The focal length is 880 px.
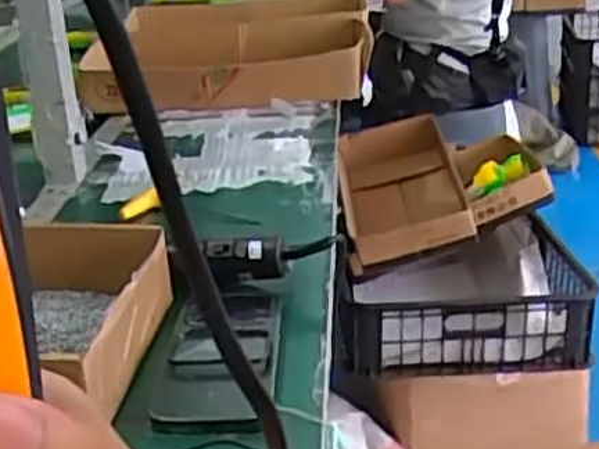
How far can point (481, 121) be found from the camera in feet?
6.420

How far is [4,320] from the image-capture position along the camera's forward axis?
17.2 centimetres

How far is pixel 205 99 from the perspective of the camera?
3.943 feet

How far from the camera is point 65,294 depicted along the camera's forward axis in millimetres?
715

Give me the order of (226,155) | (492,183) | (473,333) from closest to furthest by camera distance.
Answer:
(226,155) → (473,333) → (492,183)

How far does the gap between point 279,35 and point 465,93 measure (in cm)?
66.8

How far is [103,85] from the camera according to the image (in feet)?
3.848

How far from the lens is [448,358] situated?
1.376 metres

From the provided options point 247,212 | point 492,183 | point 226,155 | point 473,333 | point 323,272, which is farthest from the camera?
point 492,183

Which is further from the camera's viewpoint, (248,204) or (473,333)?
(473,333)

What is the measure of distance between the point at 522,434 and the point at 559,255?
0.981 ft

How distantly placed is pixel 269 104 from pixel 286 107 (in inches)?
1.42

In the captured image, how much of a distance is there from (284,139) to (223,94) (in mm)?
183

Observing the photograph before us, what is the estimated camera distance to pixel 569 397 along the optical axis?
1.431m

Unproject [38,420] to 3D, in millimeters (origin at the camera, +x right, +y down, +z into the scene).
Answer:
(-50, 37, 167)

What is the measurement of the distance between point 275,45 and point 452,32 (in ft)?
1.962

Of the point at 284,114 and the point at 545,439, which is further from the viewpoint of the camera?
the point at 545,439

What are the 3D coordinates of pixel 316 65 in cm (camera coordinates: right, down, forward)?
(2.3, -21.1, 115.6)

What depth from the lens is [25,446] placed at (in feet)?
0.534

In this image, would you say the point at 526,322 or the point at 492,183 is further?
the point at 492,183

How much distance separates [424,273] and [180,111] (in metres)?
0.665

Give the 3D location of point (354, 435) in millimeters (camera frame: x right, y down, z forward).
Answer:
(86, 337, 1437)

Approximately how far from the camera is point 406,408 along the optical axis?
1407mm
